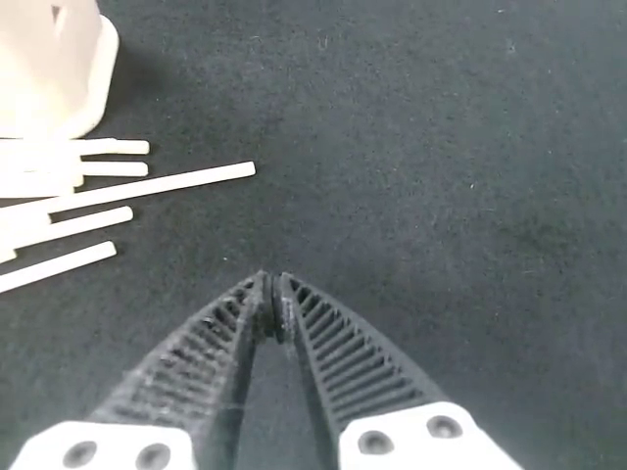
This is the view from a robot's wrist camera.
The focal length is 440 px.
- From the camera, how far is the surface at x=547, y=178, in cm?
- 20.7 cm
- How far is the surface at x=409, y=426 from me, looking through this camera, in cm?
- 7.8 cm
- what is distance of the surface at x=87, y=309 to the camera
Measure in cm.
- 16.4 cm
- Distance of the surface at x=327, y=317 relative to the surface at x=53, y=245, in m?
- 0.120 m
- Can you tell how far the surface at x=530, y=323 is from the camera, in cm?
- 18.1 cm
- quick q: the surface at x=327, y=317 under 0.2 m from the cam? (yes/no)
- Yes
